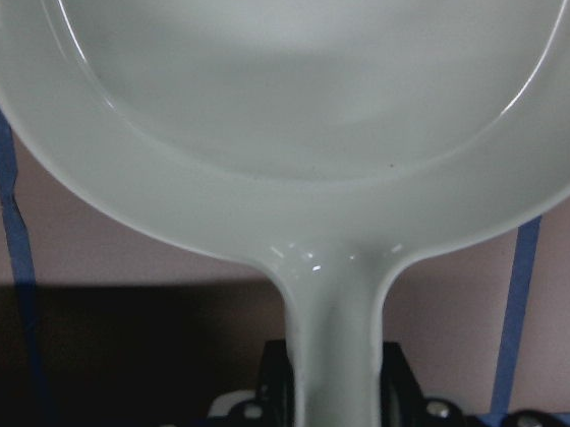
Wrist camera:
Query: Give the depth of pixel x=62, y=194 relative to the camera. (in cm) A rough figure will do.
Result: 22
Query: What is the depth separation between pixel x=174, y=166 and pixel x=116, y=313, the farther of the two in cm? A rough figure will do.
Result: 5
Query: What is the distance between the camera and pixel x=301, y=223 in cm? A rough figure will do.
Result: 17
